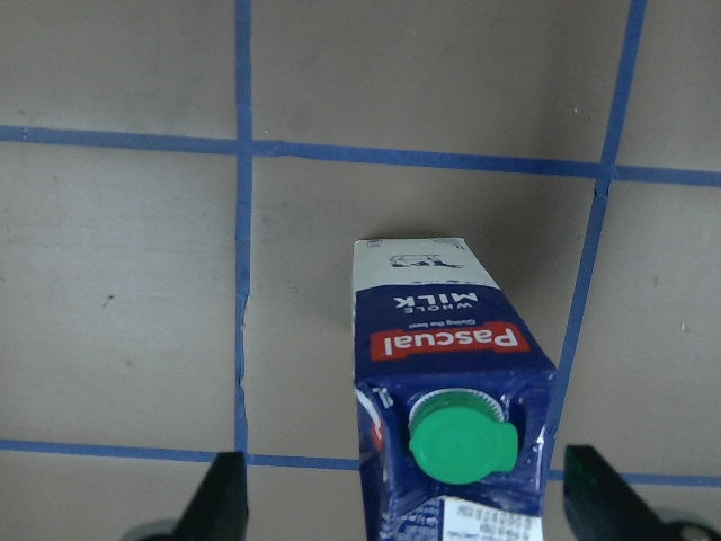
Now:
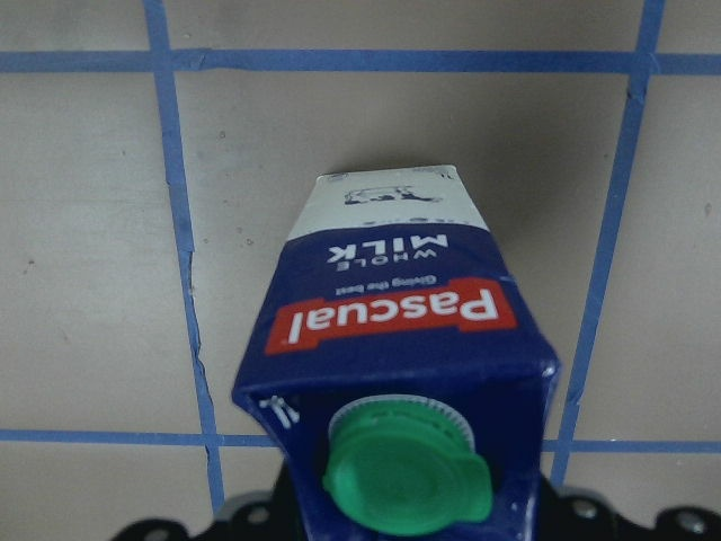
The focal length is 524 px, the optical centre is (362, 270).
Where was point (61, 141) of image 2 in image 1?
[154, 202]
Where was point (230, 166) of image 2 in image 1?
[288, 229]
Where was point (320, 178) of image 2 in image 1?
[358, 242]
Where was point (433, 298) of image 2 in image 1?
[475, 332]
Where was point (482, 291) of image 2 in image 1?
[506, 329]
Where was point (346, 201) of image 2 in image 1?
[392, 264]
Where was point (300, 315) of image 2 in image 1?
[388, 338]
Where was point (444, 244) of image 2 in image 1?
[475, 299]
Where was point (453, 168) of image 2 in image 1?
[462, 240]
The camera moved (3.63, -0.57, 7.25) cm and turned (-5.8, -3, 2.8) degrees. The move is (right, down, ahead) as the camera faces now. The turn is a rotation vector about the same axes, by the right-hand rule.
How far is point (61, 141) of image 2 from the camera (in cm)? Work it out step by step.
Same point in image 1: (154, 202)
Lens distortion: small
With the camera's turn undone = (154, 202) rotated by (5.8, 3, -2.8) degrees = (178, 159)
Parallax in x = 178 − 61 = 117 px
Pixels from centre = 178 − 362 = -184 px
Depth = (focal length × move right − pixels from centre × move ahead) / parallax = (524 × 3.63 − (-184) × 7.25) / 117 = (1902.12 − (-1334)) / 117 = 3236.12 / 117 = 27.7 cm
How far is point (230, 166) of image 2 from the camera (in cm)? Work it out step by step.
Same point in image 1: (288, 229)
Lens distortion: small
With the camera's turn undone = (288, 229) rotated by (5.8, 3, -2.8) degrees = (312, 178)
Parallax in x = 312 − 230 = 82 px
Pixels from centre = 312 − 362 = -50 px
Depth = (focal length × move right − pixels from centre × move ahead) / parallax = (524 × 3.63 − (-50) × 7.25) / 82 = (1902.12 − (-362.5)) / 82 = 2264.62 / 82 = 27.6 cm
